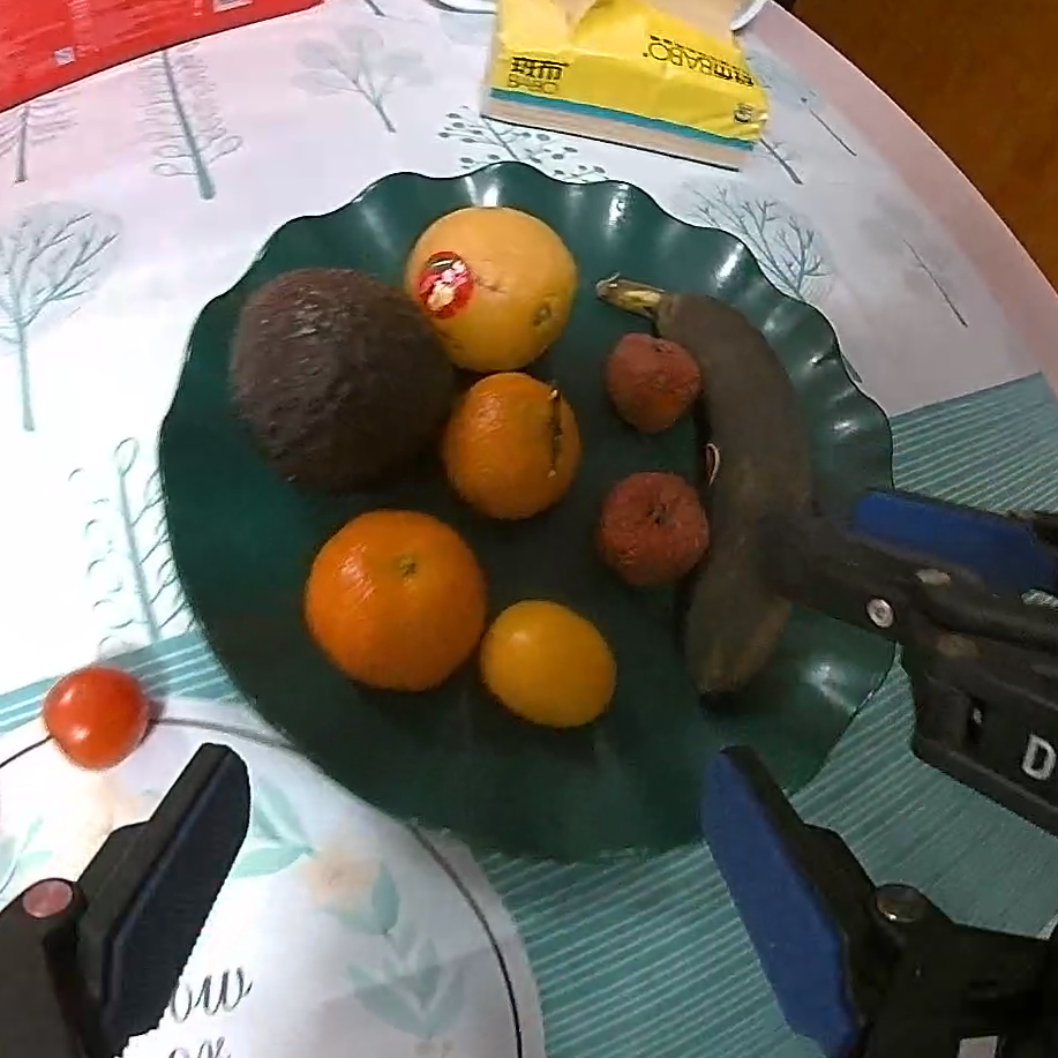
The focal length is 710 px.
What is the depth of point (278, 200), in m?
0.250
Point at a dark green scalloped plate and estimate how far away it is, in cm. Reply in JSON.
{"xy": [239, 507], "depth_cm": 18.4}
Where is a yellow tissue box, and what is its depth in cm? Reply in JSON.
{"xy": [632, 79], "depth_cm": 25.4}
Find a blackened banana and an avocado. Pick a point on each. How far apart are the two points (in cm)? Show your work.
Blackened banana: at (742, 435), depth ≈ 20.0 cm
Avocado: at (332, 379), depth ≈ 16.4 cm
Gap across the image ≈ 11.5 cm
Depth gap = 20.0 - 16.4 = 3.6 cm
Straight-line distance = √(gap across the image² + depth gap²) = √(11.5² + 3.6²) = 12.1 cm
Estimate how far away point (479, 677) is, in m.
0.185
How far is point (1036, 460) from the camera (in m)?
0.267
